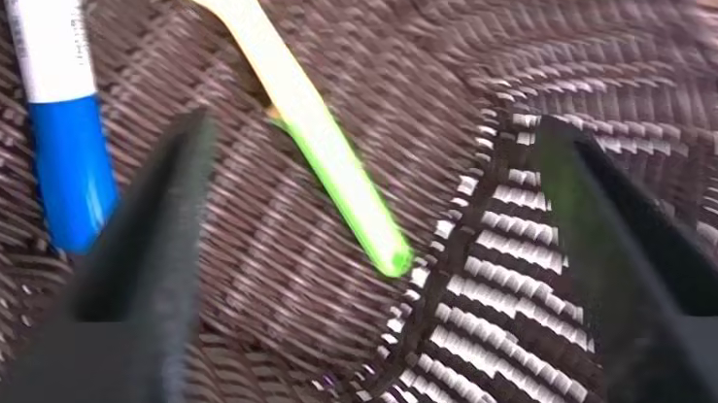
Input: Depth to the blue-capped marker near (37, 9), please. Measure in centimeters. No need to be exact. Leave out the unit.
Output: 14
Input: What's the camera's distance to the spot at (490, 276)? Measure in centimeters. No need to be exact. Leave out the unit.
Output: 25
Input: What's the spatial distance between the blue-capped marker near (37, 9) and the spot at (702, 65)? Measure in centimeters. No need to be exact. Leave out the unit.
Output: 19
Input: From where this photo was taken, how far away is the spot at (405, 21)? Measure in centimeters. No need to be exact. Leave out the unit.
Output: 23
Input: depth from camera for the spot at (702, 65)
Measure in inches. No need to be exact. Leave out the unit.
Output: 8
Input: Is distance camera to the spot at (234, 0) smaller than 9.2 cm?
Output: no
